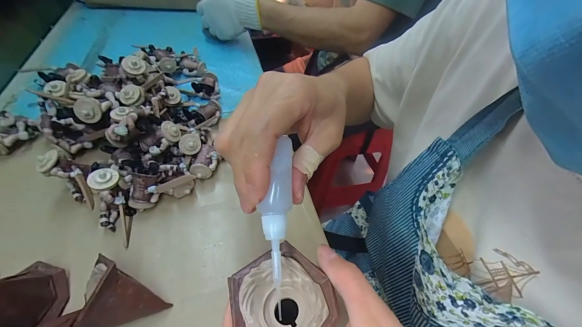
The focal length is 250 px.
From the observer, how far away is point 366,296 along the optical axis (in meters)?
0.147

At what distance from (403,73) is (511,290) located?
223 millimetres

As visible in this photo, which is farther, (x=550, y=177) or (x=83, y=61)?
(x=83, y=61)

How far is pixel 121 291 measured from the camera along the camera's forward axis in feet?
0.685

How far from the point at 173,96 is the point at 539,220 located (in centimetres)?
41.9

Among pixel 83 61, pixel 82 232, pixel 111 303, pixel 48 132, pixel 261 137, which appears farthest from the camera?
pixel 83 61

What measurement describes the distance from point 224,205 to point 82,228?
155 mm

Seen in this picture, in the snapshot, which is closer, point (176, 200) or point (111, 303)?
point (111, 303)

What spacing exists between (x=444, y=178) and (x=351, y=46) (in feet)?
1.254

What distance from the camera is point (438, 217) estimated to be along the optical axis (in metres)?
0.205

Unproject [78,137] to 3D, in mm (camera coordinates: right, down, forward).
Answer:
(-283, -35, 335)

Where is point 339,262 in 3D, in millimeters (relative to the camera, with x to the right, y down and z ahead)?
(32, 65, 164)

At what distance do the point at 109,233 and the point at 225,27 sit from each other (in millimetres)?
473

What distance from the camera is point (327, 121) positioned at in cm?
18.1

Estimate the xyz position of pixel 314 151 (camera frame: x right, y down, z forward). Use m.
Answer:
(0.016, -0.008, 0.175)

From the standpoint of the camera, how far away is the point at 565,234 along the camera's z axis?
14.2 cm

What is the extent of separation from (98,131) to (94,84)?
0.260ft

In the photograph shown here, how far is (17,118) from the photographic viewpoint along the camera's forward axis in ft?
1.102

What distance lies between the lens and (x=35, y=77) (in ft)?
1.350

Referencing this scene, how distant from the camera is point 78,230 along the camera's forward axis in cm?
27.9

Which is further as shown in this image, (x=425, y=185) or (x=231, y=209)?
(x=231, y=209)

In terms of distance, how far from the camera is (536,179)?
0.155m

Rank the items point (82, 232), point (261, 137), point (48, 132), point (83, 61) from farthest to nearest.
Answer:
point (83, 61)
point (48, 132)
point (82, 232)
point (261, 137)
